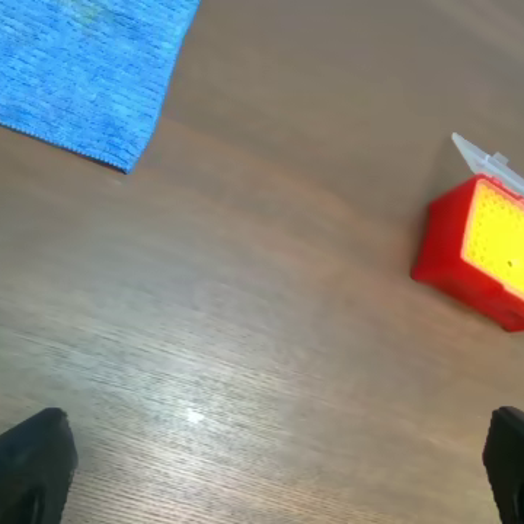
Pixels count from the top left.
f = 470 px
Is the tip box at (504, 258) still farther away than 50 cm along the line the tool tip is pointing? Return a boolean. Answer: false
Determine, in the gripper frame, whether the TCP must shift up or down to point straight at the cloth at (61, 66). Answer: up
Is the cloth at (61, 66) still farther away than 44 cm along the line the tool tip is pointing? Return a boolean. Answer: false
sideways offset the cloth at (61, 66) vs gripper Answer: left: 164 mm
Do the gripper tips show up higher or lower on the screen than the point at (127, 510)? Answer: higher
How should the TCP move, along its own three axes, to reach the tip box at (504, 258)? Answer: right: 170 mm, then down: 90 mm, then forward: 279 mm
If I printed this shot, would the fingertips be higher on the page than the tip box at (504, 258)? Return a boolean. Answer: false
